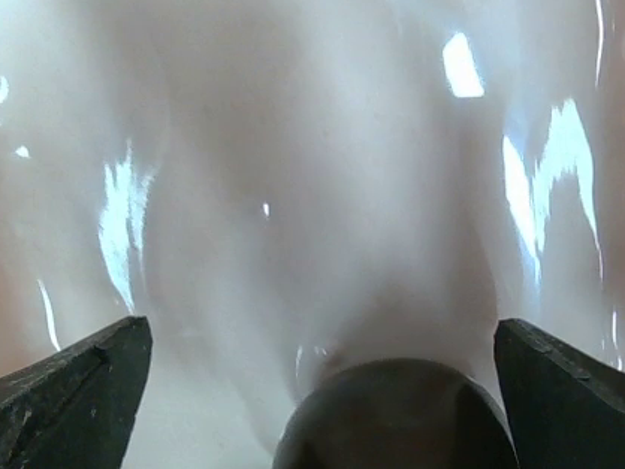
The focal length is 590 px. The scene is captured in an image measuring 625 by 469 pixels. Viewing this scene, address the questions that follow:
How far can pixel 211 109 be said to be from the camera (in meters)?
0.141

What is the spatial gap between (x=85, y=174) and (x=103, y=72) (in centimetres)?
2.6

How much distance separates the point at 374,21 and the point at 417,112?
0.023 m

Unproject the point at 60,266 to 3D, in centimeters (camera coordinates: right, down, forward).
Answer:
(-6.7, 0.9, 15.8)

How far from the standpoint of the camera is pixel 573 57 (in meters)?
0.132

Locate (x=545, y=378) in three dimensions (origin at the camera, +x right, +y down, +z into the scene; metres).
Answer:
(0.048, 0.030, 0.117)

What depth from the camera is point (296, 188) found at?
5.71 inches

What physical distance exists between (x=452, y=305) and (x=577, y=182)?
0.044 m

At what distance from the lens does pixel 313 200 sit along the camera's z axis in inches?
5.73

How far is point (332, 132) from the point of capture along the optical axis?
0.458 ft

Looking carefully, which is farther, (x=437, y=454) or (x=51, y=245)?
(x=51, y=245)

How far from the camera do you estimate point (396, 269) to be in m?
0.149

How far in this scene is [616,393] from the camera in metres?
0.094

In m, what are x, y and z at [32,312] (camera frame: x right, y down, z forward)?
(-0.077, 0.022, 0.164)

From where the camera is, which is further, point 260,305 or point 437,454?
point 260,305

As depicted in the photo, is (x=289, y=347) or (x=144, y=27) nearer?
(x=144, y=27)

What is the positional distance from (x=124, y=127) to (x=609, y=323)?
132mm

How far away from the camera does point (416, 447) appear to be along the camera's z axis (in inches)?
4.89

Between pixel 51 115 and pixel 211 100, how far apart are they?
0.040 metres

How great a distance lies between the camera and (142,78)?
0.139 meters
